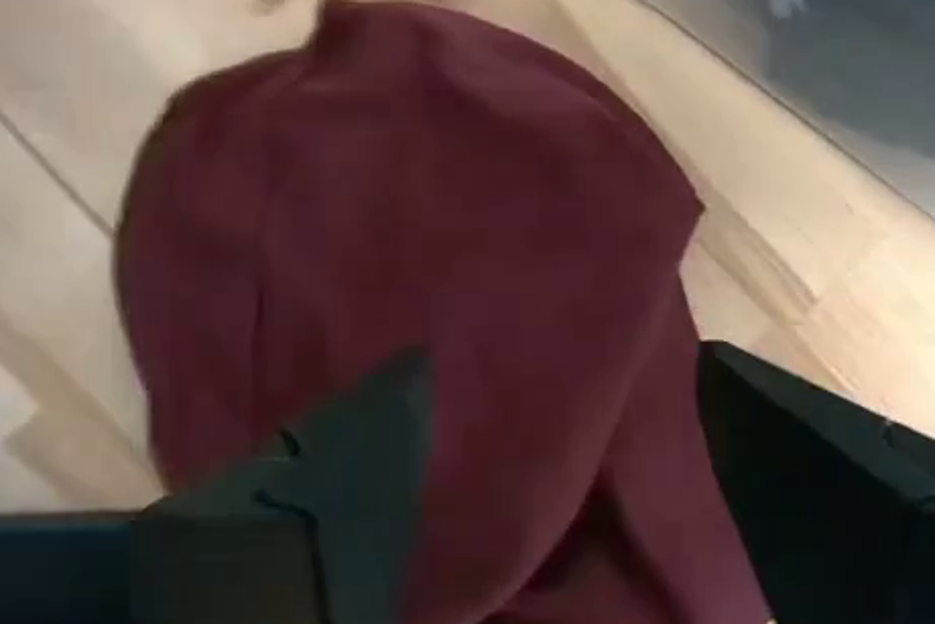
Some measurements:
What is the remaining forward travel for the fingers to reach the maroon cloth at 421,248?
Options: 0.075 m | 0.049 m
0.075 m

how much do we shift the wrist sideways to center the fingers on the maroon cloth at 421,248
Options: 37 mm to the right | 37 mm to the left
37 mm to the left

